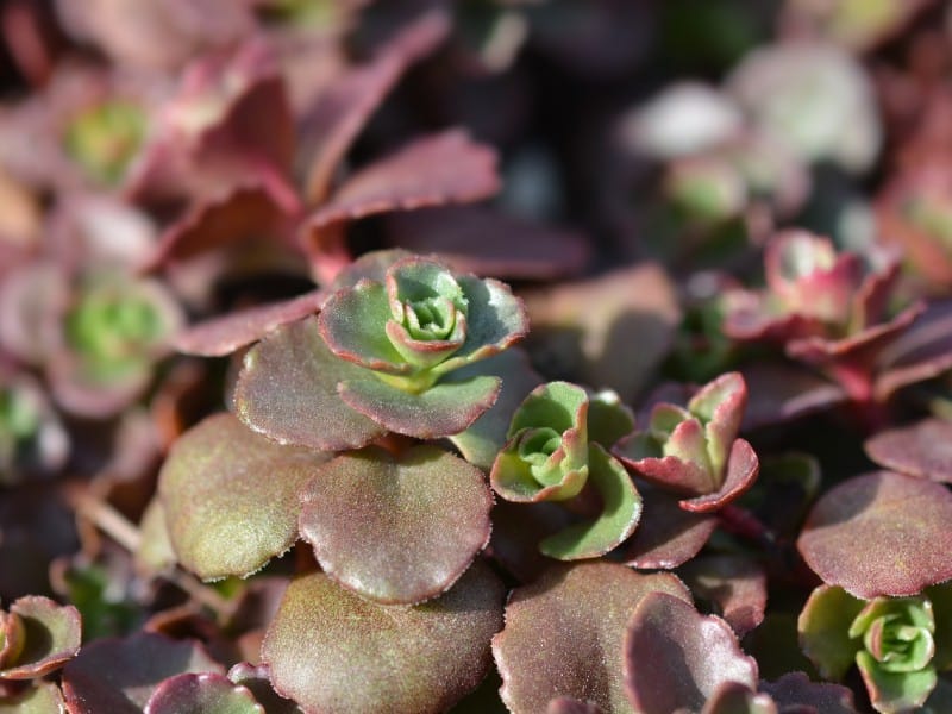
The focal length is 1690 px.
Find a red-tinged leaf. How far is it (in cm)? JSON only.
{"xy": [489, 242], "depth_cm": 21.7}
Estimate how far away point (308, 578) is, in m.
0.165
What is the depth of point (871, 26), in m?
0.267
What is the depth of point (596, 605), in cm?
16.3
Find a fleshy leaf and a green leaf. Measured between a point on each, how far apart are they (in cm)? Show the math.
Fleshy leaf: at (396, 523), depth ~ 15.9 cm
Green leaf: at (232, 496), depth ~ 16.6 cm
Gap in the image plane ~ 1.7 cm
Depth gap = 16.6 - 15.9 = 0.7 cm
Distance = sqrt(gap in the image plane**2 + depth gap**2) = sqrt(1.7**2 + 0.7**2) = 1.8 cm
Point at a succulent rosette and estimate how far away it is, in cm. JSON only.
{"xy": [383, 356], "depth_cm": 16.3}
